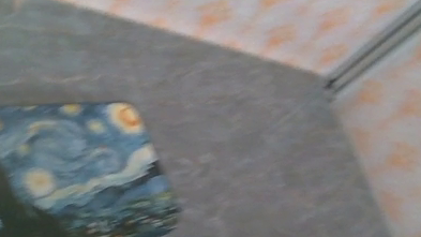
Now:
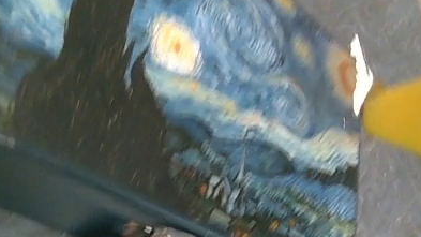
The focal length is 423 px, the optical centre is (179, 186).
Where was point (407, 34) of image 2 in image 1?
out of view
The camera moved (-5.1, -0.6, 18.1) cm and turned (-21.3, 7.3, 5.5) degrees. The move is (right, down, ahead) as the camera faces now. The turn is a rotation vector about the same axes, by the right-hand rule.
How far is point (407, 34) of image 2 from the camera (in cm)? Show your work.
Same point in image 1: out of view, so can't triangulate
Depth by eye: about 46.7 cm
